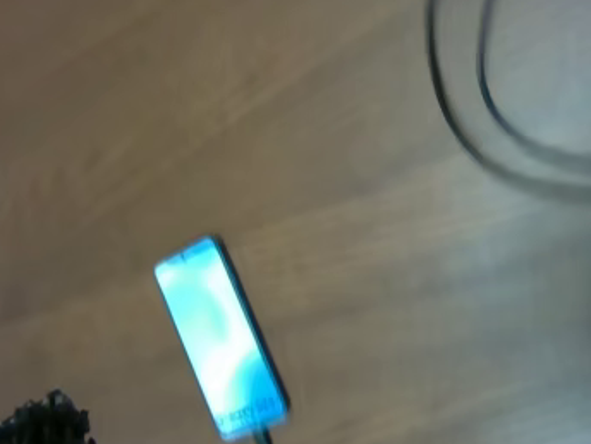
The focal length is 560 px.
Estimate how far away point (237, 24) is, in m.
0.449
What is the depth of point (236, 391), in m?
0.468
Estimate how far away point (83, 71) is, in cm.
51.3
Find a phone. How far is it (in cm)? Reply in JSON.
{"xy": [194, 274], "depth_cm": 47.5}
